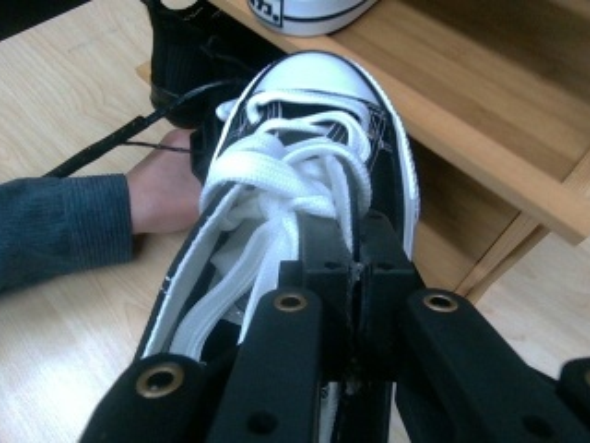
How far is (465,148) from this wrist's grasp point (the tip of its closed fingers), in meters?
0.124

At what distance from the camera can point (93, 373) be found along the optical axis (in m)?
0.326

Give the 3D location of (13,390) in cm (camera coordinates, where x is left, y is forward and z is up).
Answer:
(22.3, 32.0, -13.4)

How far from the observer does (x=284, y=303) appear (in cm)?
7.5

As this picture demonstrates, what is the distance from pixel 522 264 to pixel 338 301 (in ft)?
1.181

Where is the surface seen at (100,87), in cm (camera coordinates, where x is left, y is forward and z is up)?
(23.8, 49.2, 16.4)

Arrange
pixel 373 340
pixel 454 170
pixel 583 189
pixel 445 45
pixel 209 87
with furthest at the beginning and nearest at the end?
pixel 454 170
pixel 209 87
pixel 445 45
pixel 583 189
pixel 373 340

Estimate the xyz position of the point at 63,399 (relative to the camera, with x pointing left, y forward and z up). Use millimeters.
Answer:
(182, 316, -140)

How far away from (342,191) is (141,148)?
0.384 meters

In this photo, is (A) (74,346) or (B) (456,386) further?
(A) (74,346)

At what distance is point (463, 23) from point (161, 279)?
31.4cm

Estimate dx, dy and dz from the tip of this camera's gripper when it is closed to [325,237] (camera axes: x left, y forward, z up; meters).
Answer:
(0.004, -0.018, 0.003)

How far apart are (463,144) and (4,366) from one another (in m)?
0.381

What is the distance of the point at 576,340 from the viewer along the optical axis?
1.111 ft

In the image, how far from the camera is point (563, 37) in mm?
250

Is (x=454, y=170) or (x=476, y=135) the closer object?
(x=476, y=135)

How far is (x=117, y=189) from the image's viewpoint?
318 millimetres

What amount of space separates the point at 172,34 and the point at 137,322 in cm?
26.2

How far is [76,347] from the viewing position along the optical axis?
336 mm

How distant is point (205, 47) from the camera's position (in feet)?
1.070

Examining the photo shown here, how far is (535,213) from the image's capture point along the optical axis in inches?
7.31

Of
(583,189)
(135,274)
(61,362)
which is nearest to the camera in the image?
(583,189)

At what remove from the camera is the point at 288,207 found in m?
0.116

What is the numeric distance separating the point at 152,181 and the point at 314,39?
0.171 metres

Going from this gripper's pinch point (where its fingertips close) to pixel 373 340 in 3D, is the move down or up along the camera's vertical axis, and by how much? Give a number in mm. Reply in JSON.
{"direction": "down", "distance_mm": 18}

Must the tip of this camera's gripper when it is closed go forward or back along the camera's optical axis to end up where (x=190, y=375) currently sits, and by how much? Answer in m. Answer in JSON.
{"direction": "back", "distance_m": 0.053}

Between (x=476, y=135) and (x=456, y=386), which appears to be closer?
(x=456, y=386)
